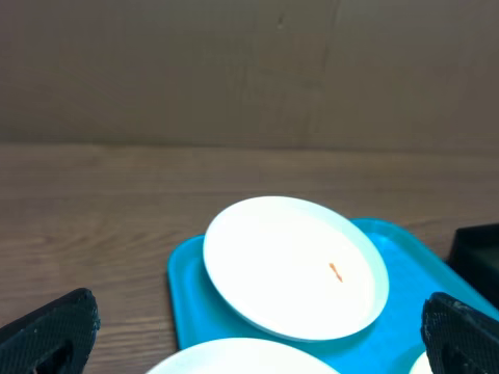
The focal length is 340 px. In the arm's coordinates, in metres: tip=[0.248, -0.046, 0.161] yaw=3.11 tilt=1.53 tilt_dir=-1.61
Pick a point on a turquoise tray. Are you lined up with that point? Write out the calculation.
Turquoise tray: pixel (385, 348)
Where the gripper would land if lowered straight down: below the picture
Gap right in the picture: about 0.140 m
Gap up in the picture: about 0.121 m
Picture right, in the arm's axes = (cos(yaw), sin(yaw)) = (cos(3.11), sin(3.11)) = (-1.000, 0.032)
Picture up, in the arm's axes = (-sin(yaw), cos(yaw)) = (-0.032, -1.000)
Move = gap right * picture right + gap up * picture up = 0.140 * (-1.000, 0.032) + 0.121 * (-0.032, -1.000) = (-0.144, -0.117) m
Target = tip + move = (0.248, -0.046) + (-0.144, -0.117) = (0.104, -0.163) m
Length of the move = sqrt((-0.144)^2 + (-0.117)^2) = 0.186 m
Lined up (within 0.02 m)? 0.186 >= 0.02, so no
